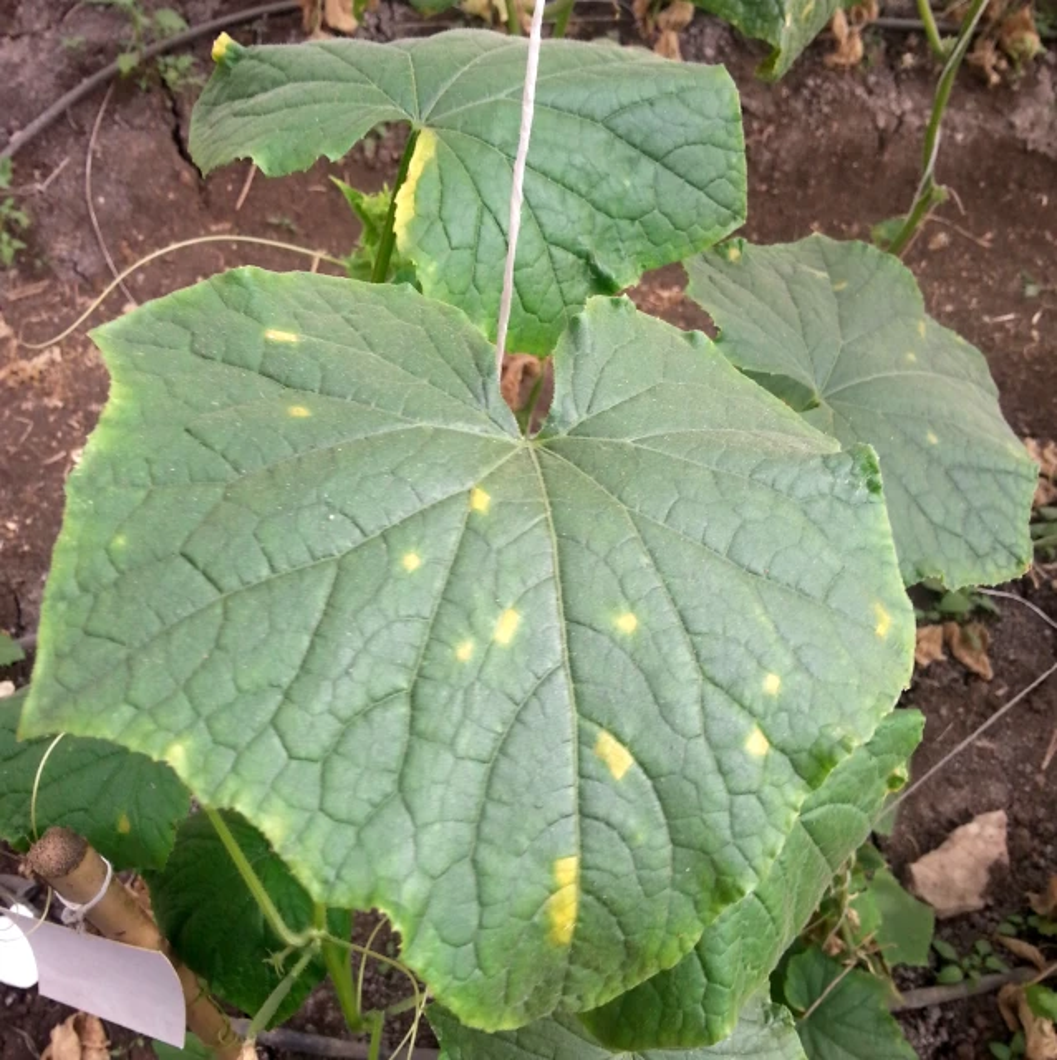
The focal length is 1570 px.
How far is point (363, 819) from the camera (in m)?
0.32
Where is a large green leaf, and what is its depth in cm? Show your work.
Position in the image: (474, 621)
Edges: (77, 476), (845, 754)
Size in the image = √((845 − 77)² + (754 − 476)²) = 817 px
Actual size ≈ 17.5 cm
Distance = focal length × actual size / size in the image = 1570 × 17.5 / 817 = 33.6 cm
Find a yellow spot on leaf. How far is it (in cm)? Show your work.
Position in the image: (411, 184)
Edges: (396, 245), (429, 130)
Size in the image = √((429 − 396)² + (245 − 130)²) = 120 px
Actual size ≈ 3.3 cm
Distance = focal length × actual size / size in the image = 1570 × 3.3 / 120 = 43.2 cm
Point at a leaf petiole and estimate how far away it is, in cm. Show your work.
Position in the image: (391, 214)
Edges: (376, 282), (413, 130)
Size in the image = √((413 − 376)² + (282 − 130)²) = 156 px
Actual size ≈ 4.6 cm
Distance = focal length × actual size / size in the image = 1570 × 4.6 / 156 = 46.3 cm
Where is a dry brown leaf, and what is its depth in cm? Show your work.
Position in the image: (961, 867)
Edges: (930, 905), (1004, 810)
Size in the image = √((1004 − 930)² + (905 − 810)²) = 120 px
Actual size ≈ 5.6 cm
Distance = focal length × actual size / size in the image = 1570 × 5.6 / 120 = 73.3 cm
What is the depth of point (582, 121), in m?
0.45
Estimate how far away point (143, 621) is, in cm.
32.0
